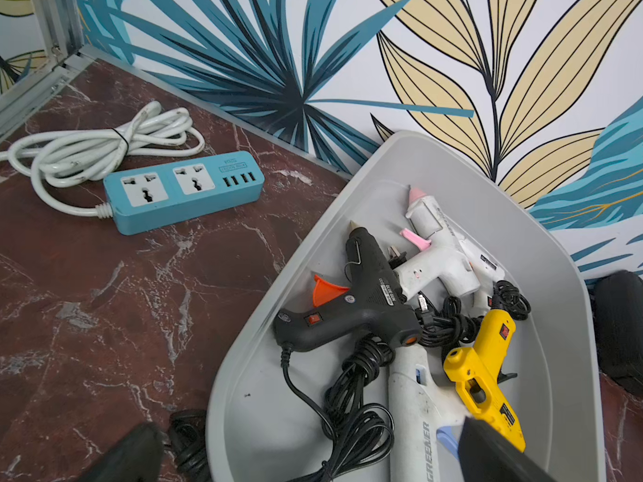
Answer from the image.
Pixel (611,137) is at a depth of 421 millimeters.
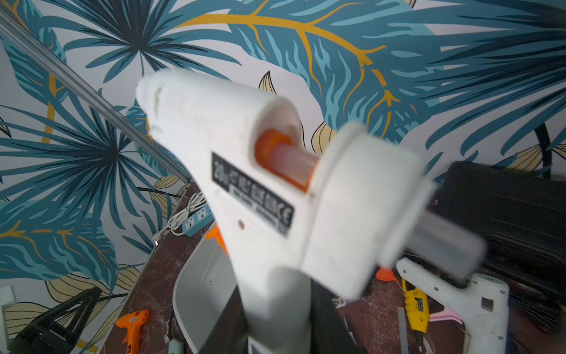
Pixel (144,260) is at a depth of 764 millimeters.
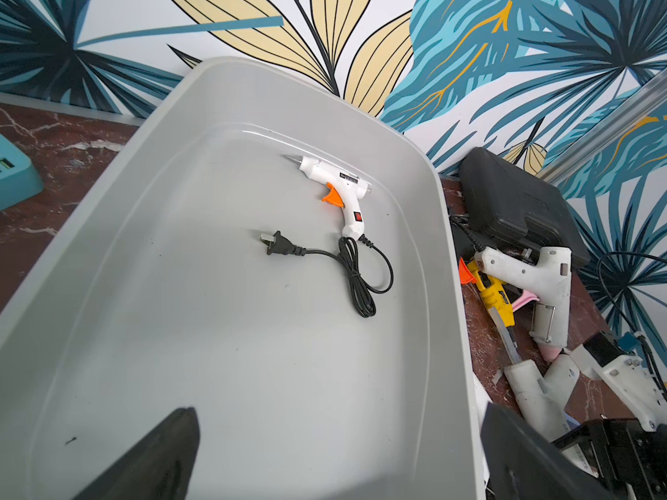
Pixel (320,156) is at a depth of 447 millimeters.
